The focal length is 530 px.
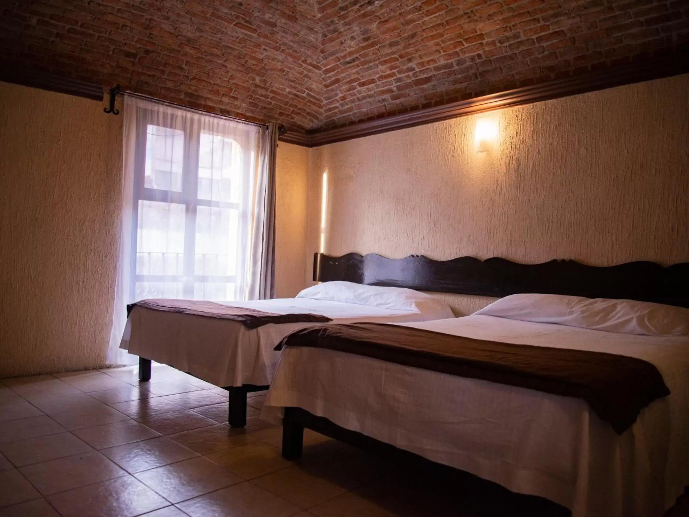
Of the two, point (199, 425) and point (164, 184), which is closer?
point (199, 425)

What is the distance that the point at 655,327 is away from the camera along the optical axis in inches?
119

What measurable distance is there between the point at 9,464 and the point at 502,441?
2.17 m

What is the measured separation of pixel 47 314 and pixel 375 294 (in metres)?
2.68

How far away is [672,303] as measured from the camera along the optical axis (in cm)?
337

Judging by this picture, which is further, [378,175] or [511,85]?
[378,175]

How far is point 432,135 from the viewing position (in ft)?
15.7

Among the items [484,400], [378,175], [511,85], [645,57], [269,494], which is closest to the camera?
[484,400]

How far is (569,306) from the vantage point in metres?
3.47

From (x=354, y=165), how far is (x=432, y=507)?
3.88 meters

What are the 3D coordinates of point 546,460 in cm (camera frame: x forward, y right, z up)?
(169, 63, -63)

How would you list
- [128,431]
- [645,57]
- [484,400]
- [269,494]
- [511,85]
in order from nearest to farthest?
[484,400] → [269,494] → [128,431] → [645,57] → [511,85]

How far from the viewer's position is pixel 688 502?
7.60 feet

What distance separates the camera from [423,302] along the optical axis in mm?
4299

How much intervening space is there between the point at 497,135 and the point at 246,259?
2.62 meters

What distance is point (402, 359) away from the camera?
2.13 m

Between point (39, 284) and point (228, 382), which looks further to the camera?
point (39, 284)

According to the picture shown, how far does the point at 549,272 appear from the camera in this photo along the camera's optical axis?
3917mm

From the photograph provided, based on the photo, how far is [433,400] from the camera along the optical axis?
2015 millimetres

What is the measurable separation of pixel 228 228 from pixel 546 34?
126 inches

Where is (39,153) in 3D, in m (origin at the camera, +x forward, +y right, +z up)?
(4.08, -2.37, 0.82)

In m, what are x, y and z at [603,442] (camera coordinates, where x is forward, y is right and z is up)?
(1.67, 0.80, -0.57)

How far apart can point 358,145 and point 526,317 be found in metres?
2.61
